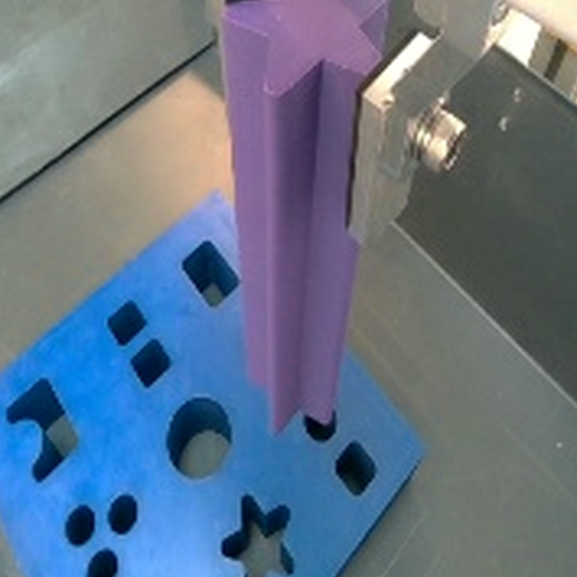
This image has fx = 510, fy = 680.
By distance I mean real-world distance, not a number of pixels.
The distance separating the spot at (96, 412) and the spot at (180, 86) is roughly 307 millimeters.
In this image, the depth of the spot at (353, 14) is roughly 118 millimeters.
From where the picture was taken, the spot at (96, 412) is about 344 millimeters away.
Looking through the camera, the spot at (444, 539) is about 365 millimeters away.
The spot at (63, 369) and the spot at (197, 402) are 96 millimeters apart.
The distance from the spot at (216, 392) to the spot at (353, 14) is 264 millimeters.
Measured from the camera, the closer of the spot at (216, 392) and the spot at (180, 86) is the spot at (216, 392).
